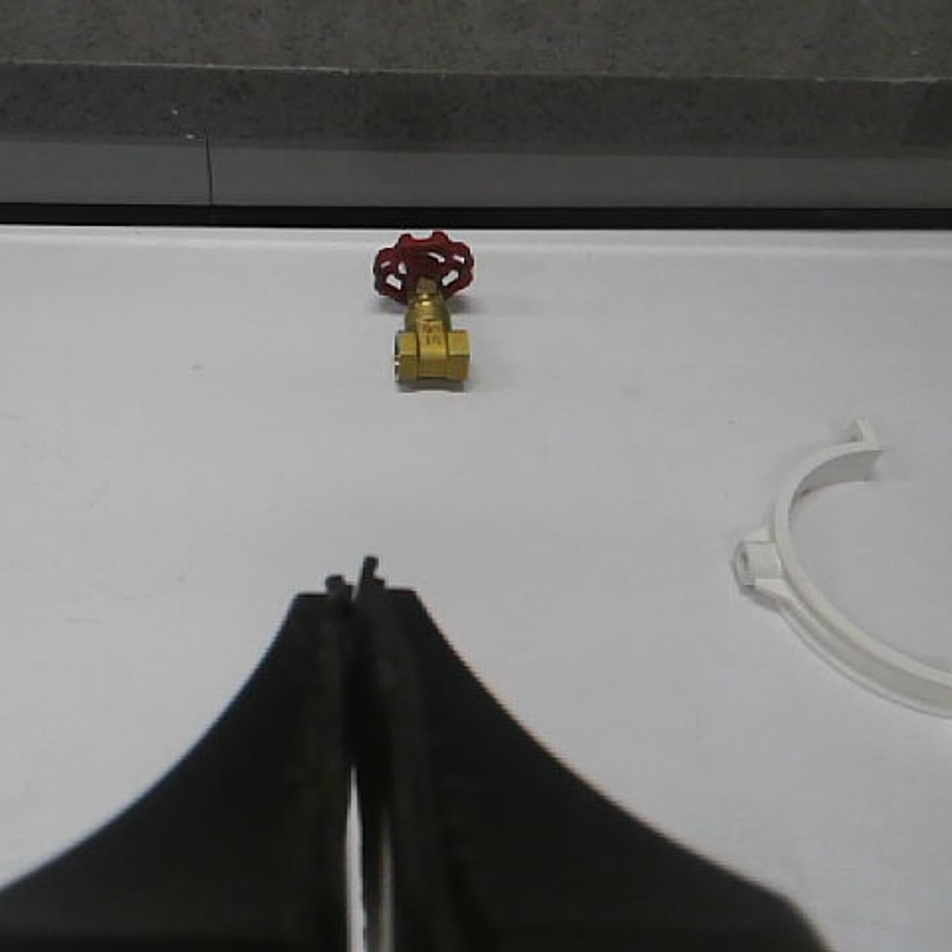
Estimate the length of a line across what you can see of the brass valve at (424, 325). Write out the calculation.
Actual size ≈ 7.3 cm
Opposite edges: (424, 238), (424, 379)
Apparent size = 379 − 238 = 141 px
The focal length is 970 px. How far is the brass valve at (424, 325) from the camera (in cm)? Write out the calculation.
Depth = focal length × actual size / apparent size = 970 × 7.3 / 141 = 50.2 cm
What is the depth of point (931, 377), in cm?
48.6
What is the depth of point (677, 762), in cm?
34.5
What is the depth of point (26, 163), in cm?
53.3
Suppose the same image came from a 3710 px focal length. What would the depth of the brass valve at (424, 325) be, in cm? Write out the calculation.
Depth = focal length × actual size / apparent size = 3710 × 7.3 / 141 = 192.1 cm
